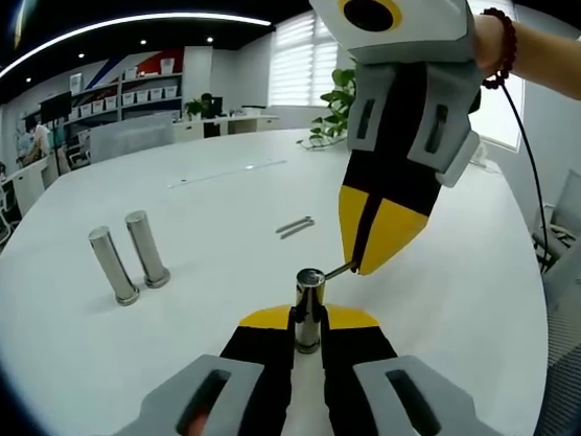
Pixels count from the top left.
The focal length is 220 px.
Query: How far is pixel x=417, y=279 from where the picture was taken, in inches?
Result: 7
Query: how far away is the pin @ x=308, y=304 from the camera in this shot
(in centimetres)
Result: 10
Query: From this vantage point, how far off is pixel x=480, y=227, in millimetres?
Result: 260
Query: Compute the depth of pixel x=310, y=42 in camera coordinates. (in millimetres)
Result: 2757
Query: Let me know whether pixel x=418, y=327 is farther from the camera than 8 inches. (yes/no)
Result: no
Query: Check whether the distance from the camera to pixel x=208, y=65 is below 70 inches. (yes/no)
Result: no
